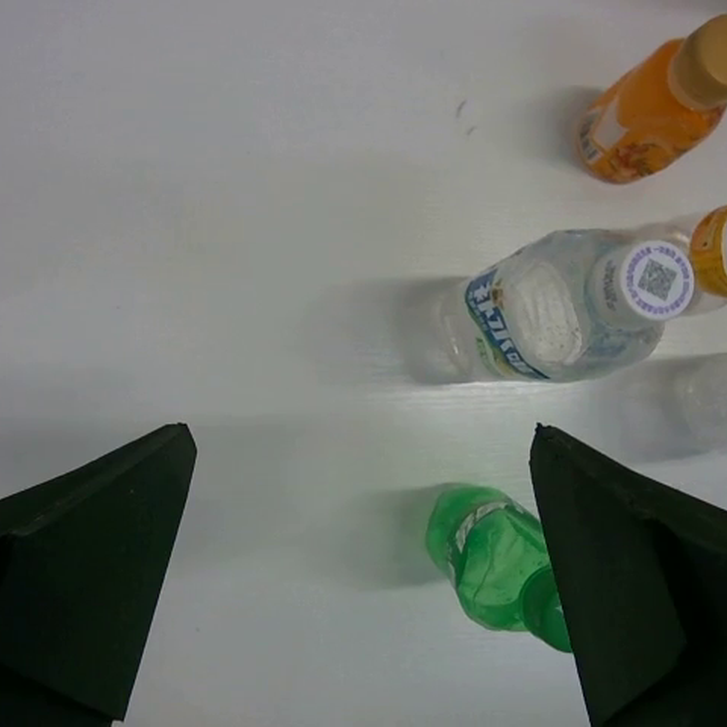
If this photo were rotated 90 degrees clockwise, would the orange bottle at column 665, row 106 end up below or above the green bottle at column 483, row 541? Below.
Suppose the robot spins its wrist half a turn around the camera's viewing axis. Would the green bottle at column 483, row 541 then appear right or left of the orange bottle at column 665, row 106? Right.
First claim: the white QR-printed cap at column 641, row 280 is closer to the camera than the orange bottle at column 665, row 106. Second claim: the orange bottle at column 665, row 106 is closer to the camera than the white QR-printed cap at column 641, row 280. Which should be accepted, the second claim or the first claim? The first claim.
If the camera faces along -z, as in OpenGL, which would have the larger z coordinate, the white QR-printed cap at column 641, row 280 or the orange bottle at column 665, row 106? The white QR-printed cap.
